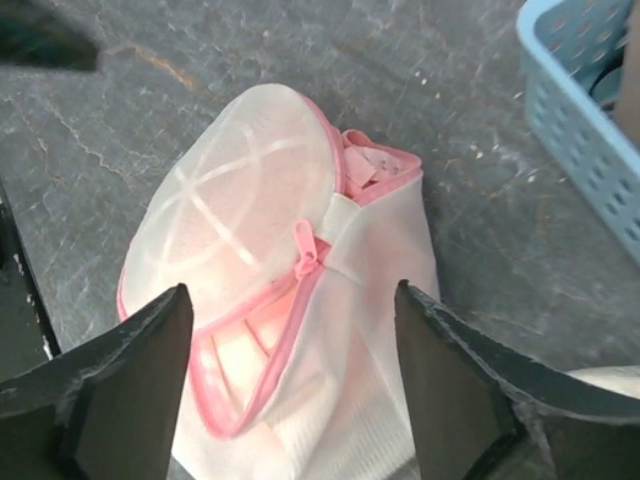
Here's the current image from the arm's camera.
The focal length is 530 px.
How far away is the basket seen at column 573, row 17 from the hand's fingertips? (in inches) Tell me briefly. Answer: 7.7 inches from the fingertips.
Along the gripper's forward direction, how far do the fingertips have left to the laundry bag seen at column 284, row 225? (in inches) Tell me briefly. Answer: 3.2 inches forward.
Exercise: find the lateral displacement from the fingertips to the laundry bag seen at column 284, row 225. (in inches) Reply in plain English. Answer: 0.2 inches left to line up with the laundry bag seen at column 284, row 225.
